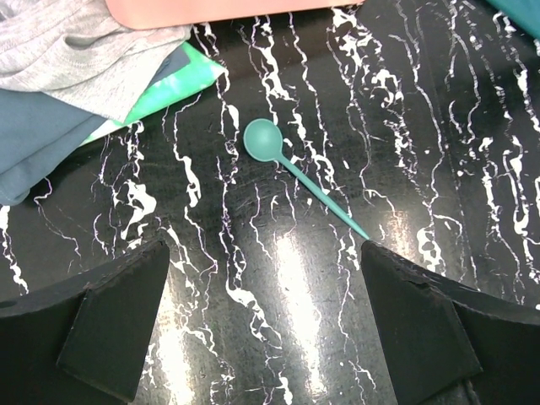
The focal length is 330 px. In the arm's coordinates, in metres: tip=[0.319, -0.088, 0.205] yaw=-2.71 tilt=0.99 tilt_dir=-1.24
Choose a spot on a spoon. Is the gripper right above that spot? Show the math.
Spoon: pixel (263, 138)
Going straight down, the gripper lands at: (238, 245)
Gap right in the picture ≈ 0.022 m
Gap up in the picture ≈ 0.111 m
Picture right, in the arm's axes = (cos(yaw), sin(yaw)) = (cos(-2.71), sin(-2.71)) = (-0.908, -0.418)
Picture up, in the arm's axes = (-sin(yaw), cos(yaw)) = (0.418, -0.908)
Move = gap right · picture right + gap up · picture up = 0.022 · (-0.908, -0.418) + 0.111 · (0.418, -0.908) = (0.026, -0.110) m
New position = tip + move = (0.319, -0.088) + (0.026, -0.110) = (0.345, -0.198) m
Length of the move = √(0.026² + (-0.110)²) = 0.113 m
Lined up (within 0.02 m)? 0.113 ≥ 0.02, so no
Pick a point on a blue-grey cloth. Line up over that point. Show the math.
Blue-grey cloth: pixel (42, 128)
Going straight down, the gripper lands at: (238, 245)
Gap right in the picture ≈ -0.176 m
Gap up in the picture ≈ 0.099 m
Picture right, in the arm's axes = (cos(yaw), sin(yaw)) = (cos(-2.71), sin(-2.71)) = (-0.908, -0.418)
Picture up, in the arm's axes = (-sin(yaw), cos(yaw)) = (0.418, -0.908)
Move = gap right · picture right + gap up · picture up = -0.176 · (-0.908, -0.418) + 0.099 · (0.418, -0.908) = (0.201, -0.016) m
New position = tip + move = (0.319, -0.088) + (0.201, -0.016) = (0.520, -0.104) m
Length of the move = √(0.201² + (-0.016)²) = 0.202 m
Lined up before the move (within 0.02 m)? 0.202 ≥ 0.02, so no
